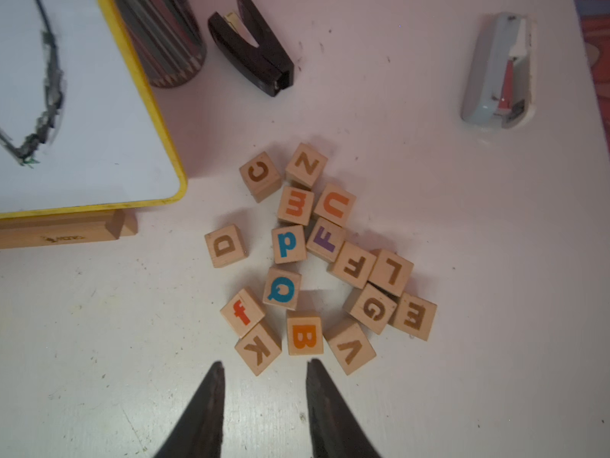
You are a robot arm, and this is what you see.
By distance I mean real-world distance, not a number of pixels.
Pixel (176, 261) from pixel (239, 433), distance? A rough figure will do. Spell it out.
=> sixteen centimetres
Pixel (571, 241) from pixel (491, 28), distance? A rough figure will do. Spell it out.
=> twenty-one centimetres
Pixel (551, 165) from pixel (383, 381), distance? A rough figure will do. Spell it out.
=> twenty-seven centimetres
